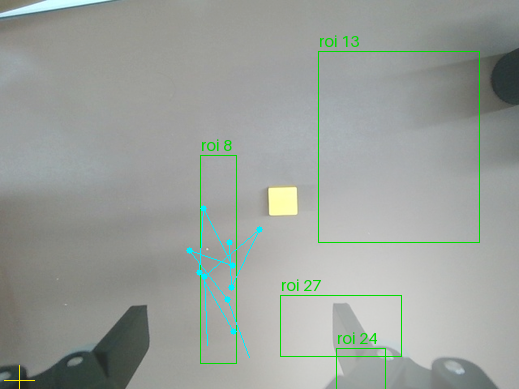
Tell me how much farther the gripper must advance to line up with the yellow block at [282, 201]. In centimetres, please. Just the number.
40.3

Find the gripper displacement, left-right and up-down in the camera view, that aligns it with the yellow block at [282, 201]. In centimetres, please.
right: 5.2, up: 0.3

